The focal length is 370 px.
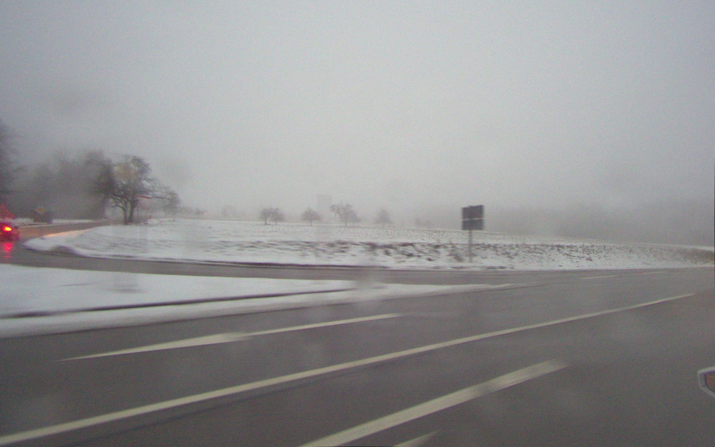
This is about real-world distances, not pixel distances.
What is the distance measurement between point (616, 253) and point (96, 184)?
179 ft

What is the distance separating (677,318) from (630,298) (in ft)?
6.37

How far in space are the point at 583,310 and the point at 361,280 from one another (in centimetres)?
514

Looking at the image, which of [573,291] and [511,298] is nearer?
[511,298]

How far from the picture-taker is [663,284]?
11647 mm

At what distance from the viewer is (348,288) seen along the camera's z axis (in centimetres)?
930

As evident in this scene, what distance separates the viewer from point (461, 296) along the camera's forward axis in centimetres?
907

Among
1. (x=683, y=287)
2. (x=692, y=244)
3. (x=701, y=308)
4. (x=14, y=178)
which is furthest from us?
(x=692, y=244)

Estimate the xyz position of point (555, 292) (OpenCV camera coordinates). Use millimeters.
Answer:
(5262, 1718, 9863)

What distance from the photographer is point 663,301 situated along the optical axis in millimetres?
9006

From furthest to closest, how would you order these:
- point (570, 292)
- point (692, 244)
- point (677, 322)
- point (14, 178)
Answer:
1. point (692, 244)
2. point (14, 178)
3. point (570, 292)
4. point (677, 322)

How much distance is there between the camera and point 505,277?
43.9 ft

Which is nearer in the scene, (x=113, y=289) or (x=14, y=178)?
(x=113, y=289)

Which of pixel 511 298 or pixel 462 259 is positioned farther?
pixel 462 259

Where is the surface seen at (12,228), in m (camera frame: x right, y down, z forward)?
(-27.01, 0.17, 28.52)

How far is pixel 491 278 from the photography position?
12.7 metres

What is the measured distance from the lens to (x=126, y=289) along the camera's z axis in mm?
7322

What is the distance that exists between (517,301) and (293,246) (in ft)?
44.0

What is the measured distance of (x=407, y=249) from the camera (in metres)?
21.7

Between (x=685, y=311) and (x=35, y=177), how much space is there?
39.7m

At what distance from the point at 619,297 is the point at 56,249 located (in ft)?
78.4

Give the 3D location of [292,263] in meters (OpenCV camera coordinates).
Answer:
(-2.96, 1.57, 15.93)

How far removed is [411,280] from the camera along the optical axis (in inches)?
446
